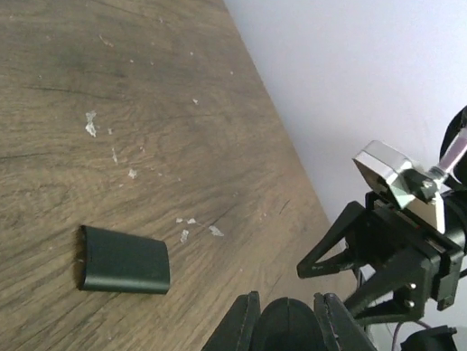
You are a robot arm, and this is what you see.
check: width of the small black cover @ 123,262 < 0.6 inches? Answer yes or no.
No
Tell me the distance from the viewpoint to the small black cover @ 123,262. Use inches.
9 inches
